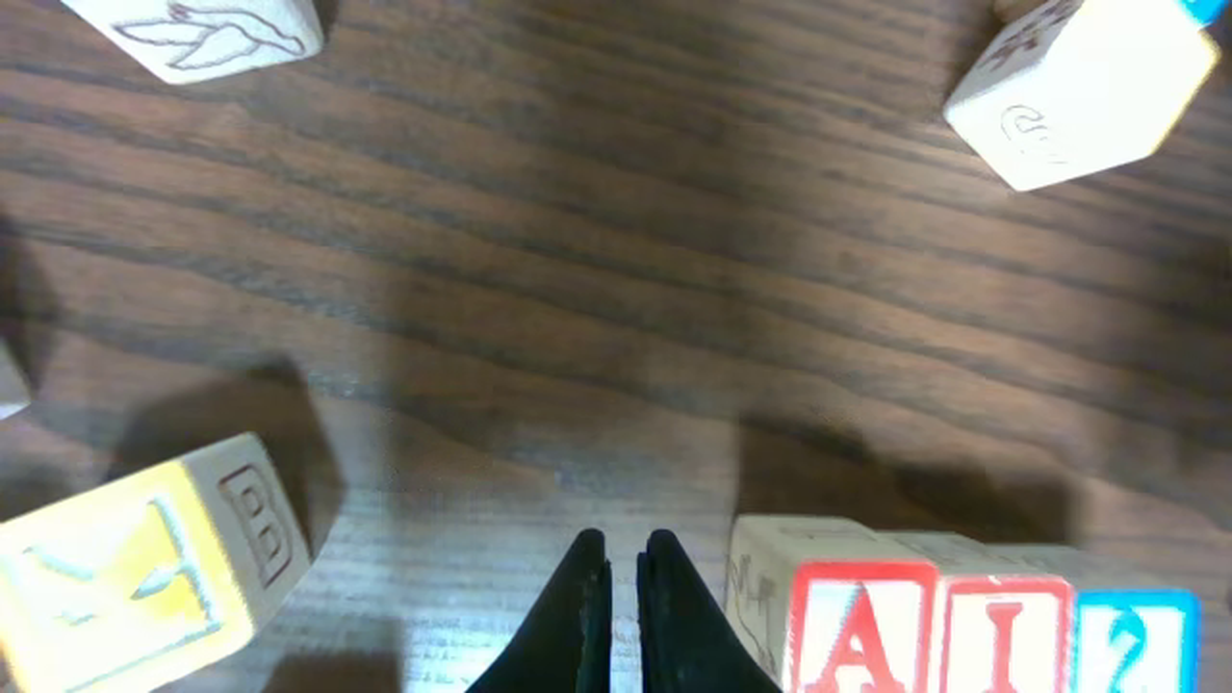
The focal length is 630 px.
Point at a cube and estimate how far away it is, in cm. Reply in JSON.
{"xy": [828, 609], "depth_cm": 11.0}
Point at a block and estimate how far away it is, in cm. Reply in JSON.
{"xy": [199, 39], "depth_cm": 10.5}
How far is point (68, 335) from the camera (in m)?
0.11
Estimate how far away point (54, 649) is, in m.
0.09
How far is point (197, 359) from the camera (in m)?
0.12
